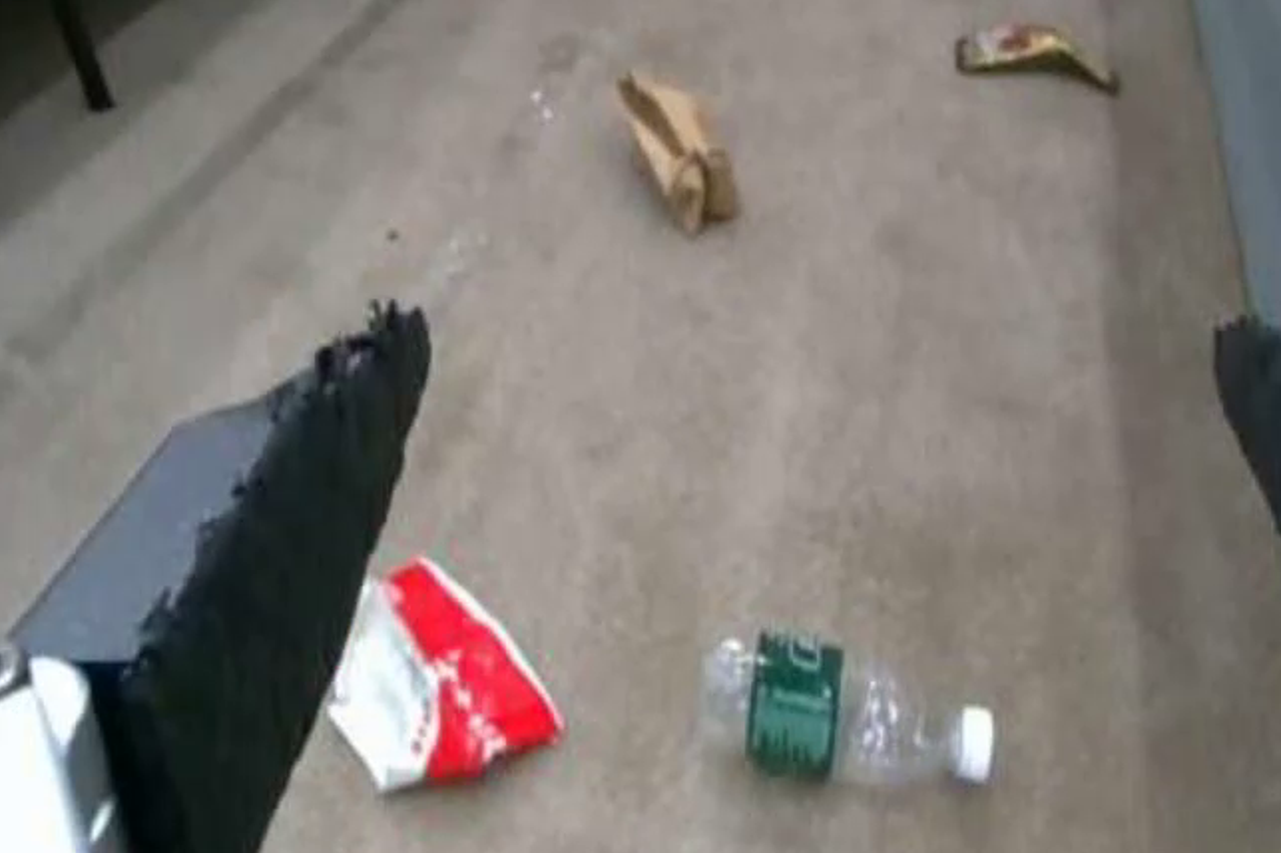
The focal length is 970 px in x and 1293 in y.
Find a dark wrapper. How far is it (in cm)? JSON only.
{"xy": [1030, 54], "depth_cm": 118.5}
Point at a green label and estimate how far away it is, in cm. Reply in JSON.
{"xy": [793, 708], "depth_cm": 57.7}
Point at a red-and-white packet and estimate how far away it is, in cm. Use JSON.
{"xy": [445, 676], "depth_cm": 62.9}
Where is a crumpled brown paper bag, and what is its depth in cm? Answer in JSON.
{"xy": [680, 150], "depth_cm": 99.6}
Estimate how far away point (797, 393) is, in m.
0.836
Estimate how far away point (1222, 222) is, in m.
0.994
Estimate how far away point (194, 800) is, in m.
0.070
